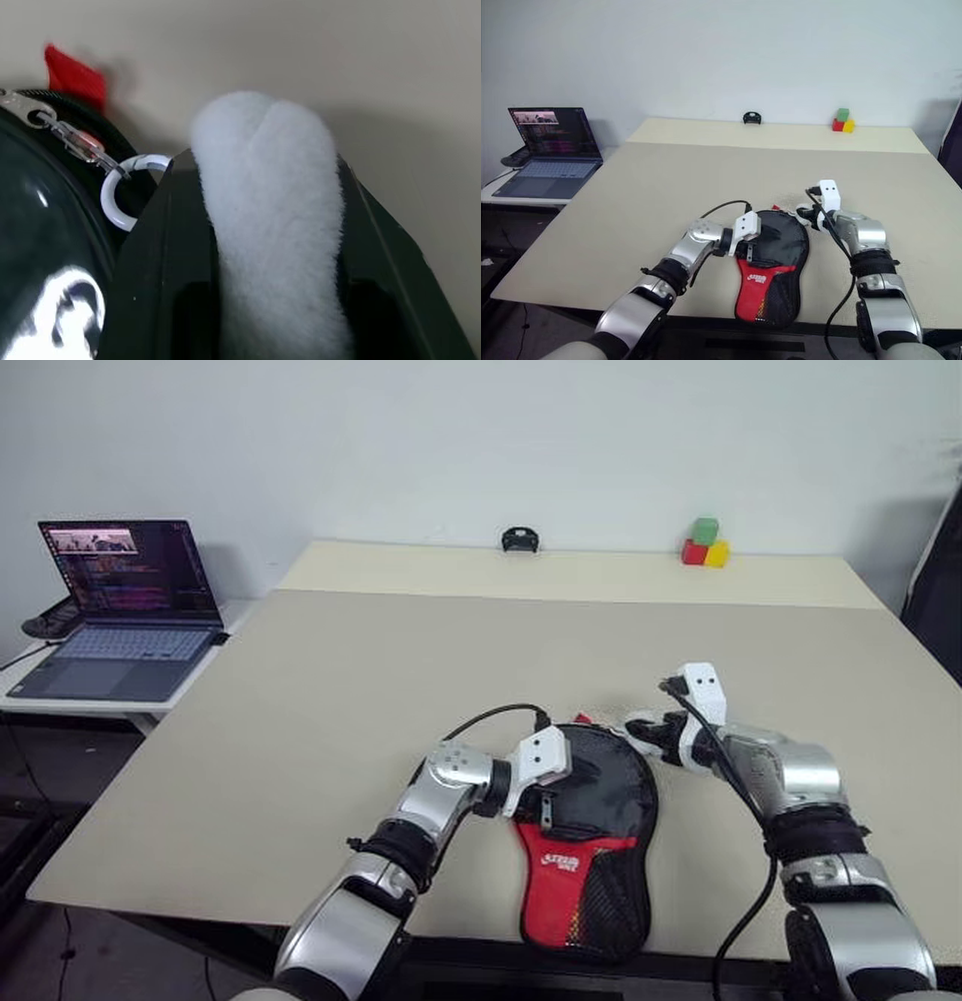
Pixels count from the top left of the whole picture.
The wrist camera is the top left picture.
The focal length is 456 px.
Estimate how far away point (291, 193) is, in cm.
6.5
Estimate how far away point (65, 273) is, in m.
0.12
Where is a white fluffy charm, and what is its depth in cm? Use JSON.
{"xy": [267, 173], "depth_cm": 6.6}
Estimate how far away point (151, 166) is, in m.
0.11
